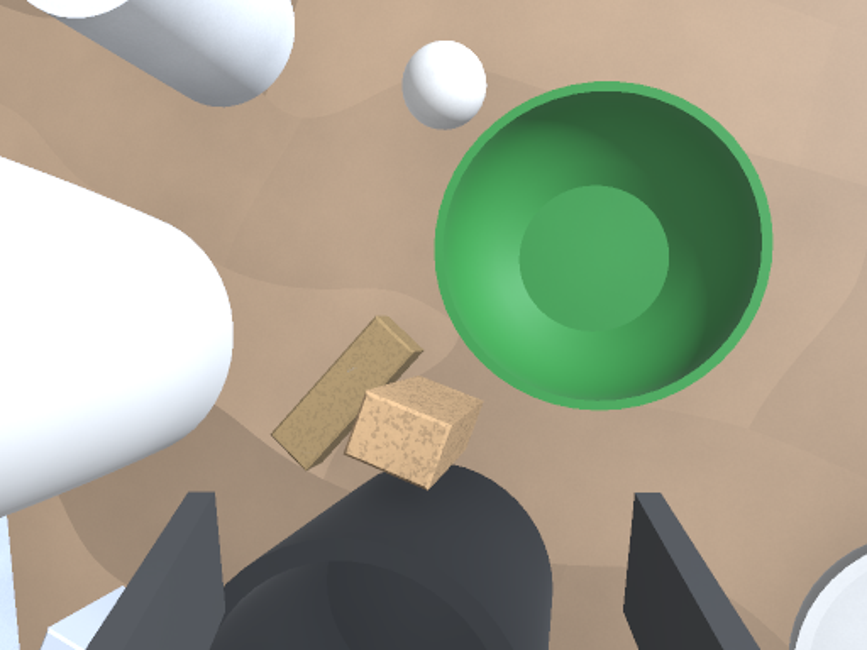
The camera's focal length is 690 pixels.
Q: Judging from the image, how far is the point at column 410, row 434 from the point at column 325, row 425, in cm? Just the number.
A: 6
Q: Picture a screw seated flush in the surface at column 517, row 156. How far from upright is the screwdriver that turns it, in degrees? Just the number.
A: 60
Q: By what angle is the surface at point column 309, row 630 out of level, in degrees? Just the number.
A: 90
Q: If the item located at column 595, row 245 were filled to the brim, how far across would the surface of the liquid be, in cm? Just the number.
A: 8
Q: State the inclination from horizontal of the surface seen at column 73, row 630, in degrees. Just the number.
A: 89
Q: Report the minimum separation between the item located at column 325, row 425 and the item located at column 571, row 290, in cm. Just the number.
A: 2
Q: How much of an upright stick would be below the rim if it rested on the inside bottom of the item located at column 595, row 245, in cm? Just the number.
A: 3
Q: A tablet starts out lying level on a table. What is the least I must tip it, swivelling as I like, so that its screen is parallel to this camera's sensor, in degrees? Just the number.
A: 12
